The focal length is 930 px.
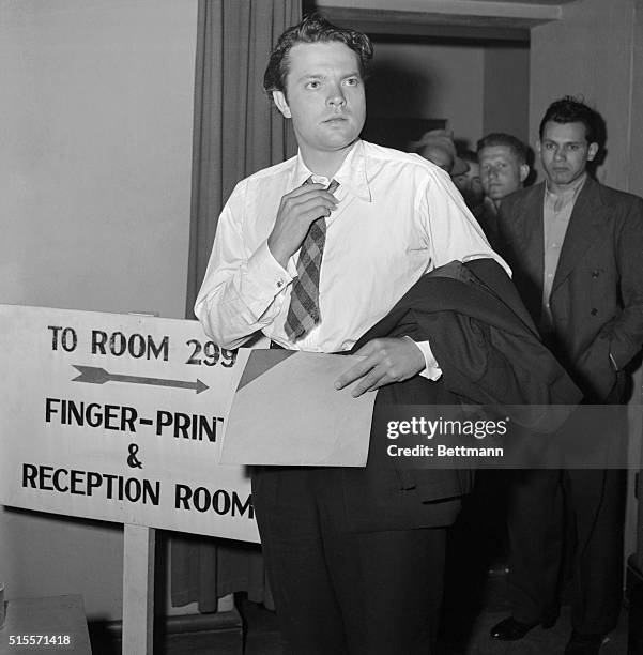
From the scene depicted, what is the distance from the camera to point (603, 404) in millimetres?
2365

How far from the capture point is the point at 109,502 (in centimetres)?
183

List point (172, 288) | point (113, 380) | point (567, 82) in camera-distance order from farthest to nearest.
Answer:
point (567, 82) → point (172, 288) → point (113, 380)

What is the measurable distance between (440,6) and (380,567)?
170cm

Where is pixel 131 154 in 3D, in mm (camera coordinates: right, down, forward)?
(-425, -386, 2086)

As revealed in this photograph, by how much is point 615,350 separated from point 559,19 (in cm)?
102

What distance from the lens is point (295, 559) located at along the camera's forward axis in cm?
133

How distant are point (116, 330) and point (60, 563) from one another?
720 mm

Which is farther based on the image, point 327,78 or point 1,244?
point 1,244

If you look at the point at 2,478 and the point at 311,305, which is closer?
the point at 311,305

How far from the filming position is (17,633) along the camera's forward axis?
58.6 inches

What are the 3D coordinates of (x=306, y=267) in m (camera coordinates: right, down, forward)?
(-0.02, -0.09, 1.35)

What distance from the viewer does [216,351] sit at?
175 centimetres

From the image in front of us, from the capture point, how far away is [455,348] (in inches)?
47.4

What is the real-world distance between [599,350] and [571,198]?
16.6 inches

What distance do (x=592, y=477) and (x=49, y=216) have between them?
144 centimetres

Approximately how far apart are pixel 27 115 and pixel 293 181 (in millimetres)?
888

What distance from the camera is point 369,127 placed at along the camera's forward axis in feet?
16.0

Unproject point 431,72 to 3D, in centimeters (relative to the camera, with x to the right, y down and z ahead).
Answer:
(59, -137, 503)

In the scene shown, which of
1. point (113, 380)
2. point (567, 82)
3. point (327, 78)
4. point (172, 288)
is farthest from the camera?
point (567, 82)

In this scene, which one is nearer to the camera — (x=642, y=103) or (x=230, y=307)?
(x=230, y=307)

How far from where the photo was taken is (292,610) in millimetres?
1358

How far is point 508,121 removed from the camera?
4656 millimetres
